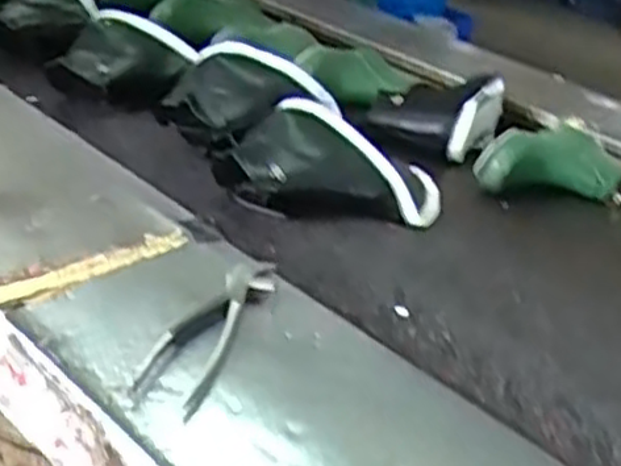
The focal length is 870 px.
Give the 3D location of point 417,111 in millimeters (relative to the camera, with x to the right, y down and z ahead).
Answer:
(138, -157, 1117)

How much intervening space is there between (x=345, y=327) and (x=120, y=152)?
46.7 centimetres

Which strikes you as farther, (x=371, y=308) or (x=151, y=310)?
(x=371, y=308)

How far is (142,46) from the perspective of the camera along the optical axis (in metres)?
1.082

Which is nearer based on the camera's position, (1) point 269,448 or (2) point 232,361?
(1) point 269,448

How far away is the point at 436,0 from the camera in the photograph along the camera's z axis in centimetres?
257.8

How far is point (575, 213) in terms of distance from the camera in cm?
103.7

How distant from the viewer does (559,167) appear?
1.040 m

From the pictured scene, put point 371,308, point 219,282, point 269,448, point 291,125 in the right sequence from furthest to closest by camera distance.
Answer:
1. point 291,125
2. point 371,308
3. point 219,282
4. point 269,448

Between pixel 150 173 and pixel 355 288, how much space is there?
329 mm

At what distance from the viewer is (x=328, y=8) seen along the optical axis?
62.42 inches

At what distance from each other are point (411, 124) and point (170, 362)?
1.861 ft

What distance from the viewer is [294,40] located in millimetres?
1290

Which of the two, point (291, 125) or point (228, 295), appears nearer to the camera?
point (228, 295)

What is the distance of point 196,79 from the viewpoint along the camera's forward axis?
1032 millimetres

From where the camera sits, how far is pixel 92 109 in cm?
111.9

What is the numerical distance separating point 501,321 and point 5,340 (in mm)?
425

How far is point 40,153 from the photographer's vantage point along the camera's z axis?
1066 mm

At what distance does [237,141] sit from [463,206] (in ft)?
0.902

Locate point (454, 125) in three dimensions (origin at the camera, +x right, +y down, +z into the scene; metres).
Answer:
(0.181, -0.135, 1.087)

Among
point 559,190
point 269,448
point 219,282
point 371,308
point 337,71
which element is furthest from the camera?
point 337,71

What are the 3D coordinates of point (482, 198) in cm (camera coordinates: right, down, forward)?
(20.3, -4.1, 102.1)

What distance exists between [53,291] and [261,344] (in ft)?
0.570
